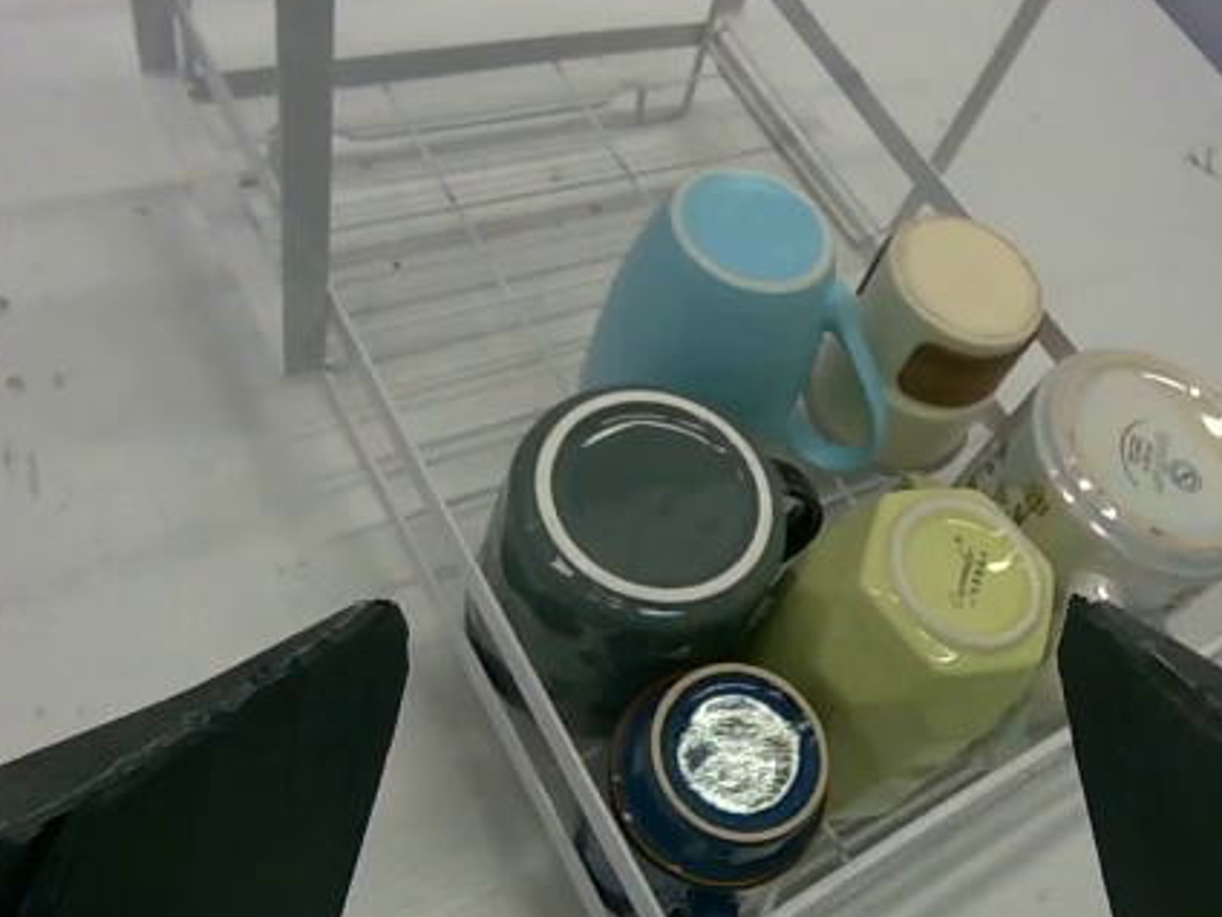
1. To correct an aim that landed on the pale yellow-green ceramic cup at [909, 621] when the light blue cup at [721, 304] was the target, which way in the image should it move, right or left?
Left.
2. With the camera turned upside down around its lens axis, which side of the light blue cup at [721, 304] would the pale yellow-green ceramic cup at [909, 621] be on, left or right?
Left.
